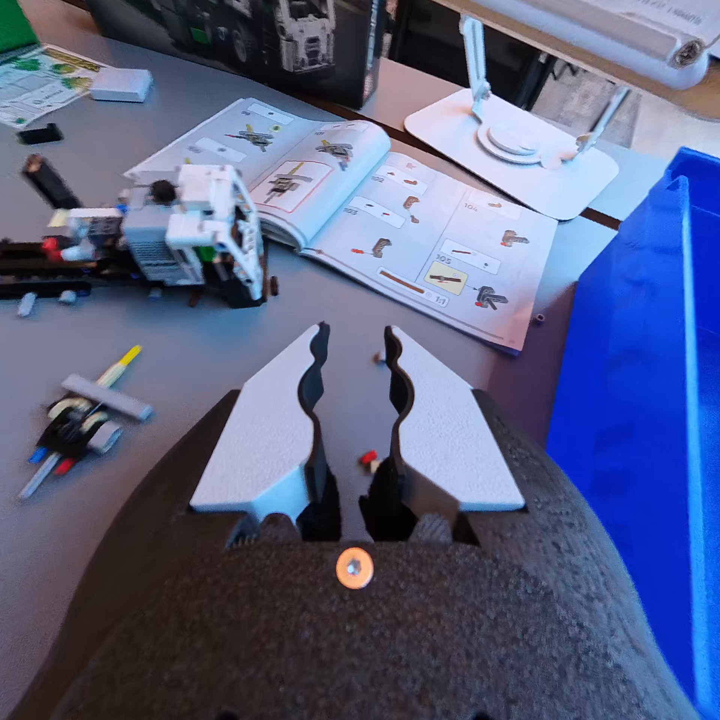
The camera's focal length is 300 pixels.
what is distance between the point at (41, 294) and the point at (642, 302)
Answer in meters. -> ~0.377 meters
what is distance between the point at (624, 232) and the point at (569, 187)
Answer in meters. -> ~0.155 meters
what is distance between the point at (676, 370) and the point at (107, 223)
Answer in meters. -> ~0.303 meters
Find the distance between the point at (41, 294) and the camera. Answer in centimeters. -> ~21.2 centimeters
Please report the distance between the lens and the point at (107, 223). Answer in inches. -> ~7.4 inches
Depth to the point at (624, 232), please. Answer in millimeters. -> ~216 millimeters
